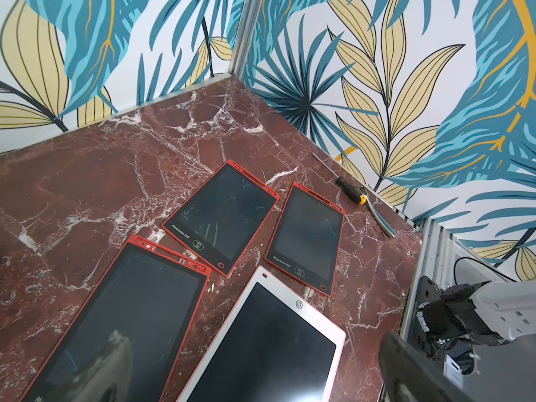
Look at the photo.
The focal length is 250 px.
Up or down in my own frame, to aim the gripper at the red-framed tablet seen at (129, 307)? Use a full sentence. To aim directly at the red-framed tablet seen at (129, 307), the end effector must shift, in its own frame, down.
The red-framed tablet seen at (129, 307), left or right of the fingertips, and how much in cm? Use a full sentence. The arm's lateral step to align the jaws with the red-framed tablet seen at (129, 307) is 17.7 centimeters left.
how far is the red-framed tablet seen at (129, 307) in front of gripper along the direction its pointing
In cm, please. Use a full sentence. The remaining forward travel before the fingers are even with the red-framed tablet seen at (129, 307) is 19.0 centimeters.
